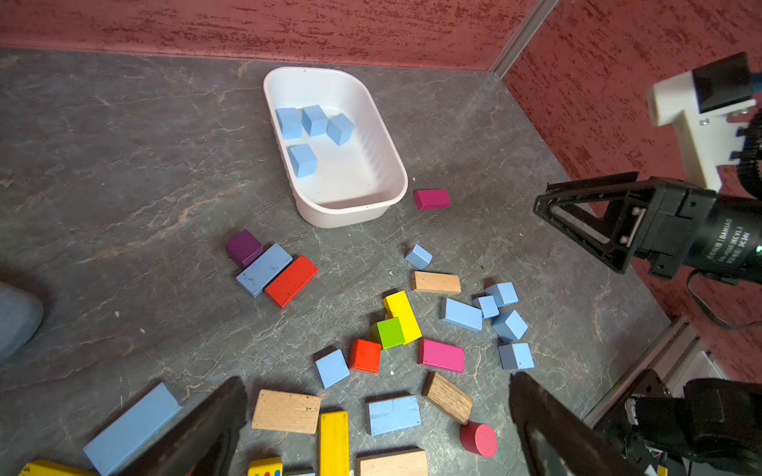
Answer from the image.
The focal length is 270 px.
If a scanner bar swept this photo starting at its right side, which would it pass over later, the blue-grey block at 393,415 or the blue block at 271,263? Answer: the blue block
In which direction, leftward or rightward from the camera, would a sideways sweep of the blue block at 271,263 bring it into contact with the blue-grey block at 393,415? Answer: rightward
